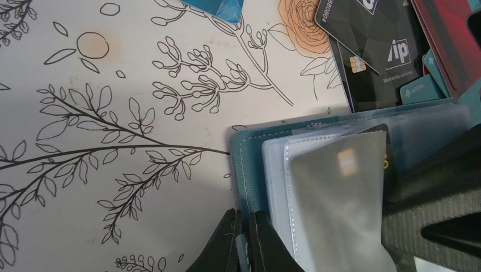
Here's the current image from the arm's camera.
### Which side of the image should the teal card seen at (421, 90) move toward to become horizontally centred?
left

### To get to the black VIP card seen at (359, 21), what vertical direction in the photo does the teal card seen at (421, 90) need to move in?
up

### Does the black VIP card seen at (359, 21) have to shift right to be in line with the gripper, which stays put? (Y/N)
N

